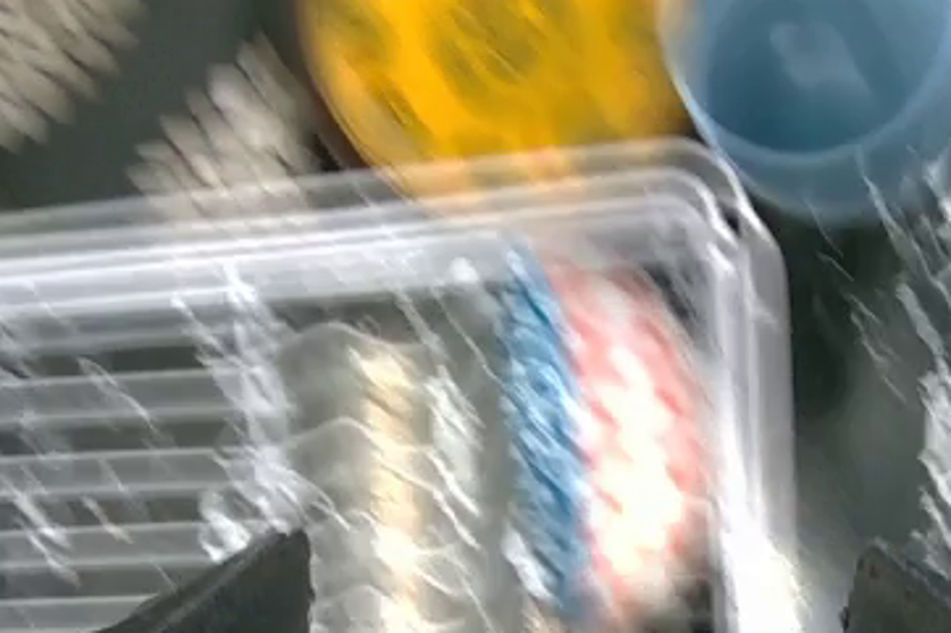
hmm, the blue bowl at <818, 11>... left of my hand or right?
right
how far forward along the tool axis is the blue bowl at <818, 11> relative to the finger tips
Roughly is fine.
26 centimeters
